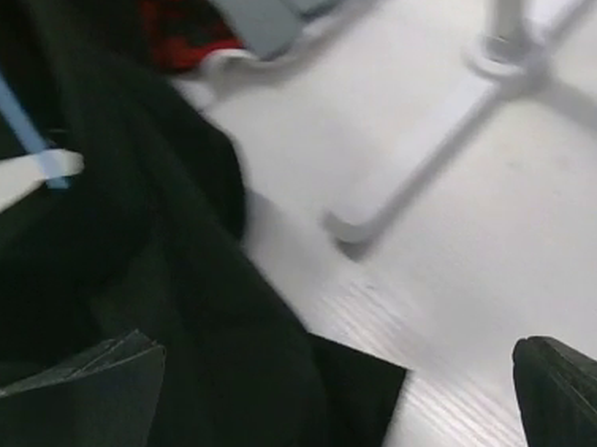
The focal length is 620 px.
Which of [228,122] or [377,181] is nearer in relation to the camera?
[377,181]

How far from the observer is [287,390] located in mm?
291

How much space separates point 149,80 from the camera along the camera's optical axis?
14.57 inches

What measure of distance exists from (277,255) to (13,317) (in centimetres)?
22.1

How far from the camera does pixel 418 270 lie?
415 mm

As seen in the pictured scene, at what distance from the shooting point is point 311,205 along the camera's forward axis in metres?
0.463

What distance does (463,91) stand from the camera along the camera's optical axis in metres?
0.448

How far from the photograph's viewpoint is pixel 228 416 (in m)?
0.259

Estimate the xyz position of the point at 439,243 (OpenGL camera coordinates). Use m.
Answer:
(0.096, -0.014, -0.419)

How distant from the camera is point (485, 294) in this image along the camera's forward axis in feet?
1.291

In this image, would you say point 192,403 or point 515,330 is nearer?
point 192,403

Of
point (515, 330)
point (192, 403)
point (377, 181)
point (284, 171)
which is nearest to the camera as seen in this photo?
point (192, 403)

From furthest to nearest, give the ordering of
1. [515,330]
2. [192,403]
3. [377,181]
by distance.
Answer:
[377,181], [515,330], [192,403]

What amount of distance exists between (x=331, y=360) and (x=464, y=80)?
0.224m

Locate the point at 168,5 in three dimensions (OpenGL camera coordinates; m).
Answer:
(-0.107, 0.181, -0.539)

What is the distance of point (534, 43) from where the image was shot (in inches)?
17.29

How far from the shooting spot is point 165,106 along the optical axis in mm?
372

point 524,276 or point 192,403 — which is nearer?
point 192,403

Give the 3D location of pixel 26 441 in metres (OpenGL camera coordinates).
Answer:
(-0.038, -0.030, -0.087)

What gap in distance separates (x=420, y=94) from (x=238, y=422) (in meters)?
0.309

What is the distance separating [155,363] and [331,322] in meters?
0.276

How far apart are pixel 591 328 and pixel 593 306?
14 mm

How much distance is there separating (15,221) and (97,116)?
23.8 centimetres
